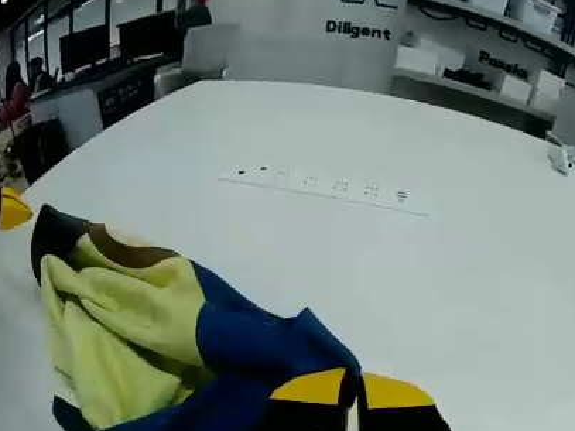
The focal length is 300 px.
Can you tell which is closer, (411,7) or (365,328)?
(365,328)

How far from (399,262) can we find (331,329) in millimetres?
108

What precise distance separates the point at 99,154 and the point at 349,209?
1.698 feet

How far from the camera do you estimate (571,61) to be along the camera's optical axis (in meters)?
1.41

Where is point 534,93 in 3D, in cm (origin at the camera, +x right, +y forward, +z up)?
(167.0, 143.0, 92.2)

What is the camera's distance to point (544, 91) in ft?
4.49

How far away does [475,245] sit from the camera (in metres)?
0.30

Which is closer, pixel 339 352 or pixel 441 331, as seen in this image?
pixel 339 352

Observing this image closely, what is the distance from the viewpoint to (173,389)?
151mm

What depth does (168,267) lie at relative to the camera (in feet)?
0.73

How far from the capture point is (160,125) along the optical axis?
627 mm

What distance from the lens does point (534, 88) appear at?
4.671 feet

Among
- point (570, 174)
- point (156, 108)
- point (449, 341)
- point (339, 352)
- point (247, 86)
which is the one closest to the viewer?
point (339, 352)

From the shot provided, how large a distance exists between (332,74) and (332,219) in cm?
80.8

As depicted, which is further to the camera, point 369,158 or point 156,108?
point 156,108

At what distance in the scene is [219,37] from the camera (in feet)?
6.29

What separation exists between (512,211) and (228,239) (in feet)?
1.33

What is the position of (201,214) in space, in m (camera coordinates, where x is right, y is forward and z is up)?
(-0.106, 0.354, 0.003)

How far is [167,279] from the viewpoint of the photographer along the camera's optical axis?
21.8 centimetres

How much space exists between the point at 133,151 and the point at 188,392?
0.49 m

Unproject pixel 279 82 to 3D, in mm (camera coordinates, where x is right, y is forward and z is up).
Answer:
(-43, 921, 438)

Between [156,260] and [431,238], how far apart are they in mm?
289

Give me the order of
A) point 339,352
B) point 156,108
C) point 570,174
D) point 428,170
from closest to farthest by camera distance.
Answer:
point 339,352, point 428,170, point 570,174, point 156,108
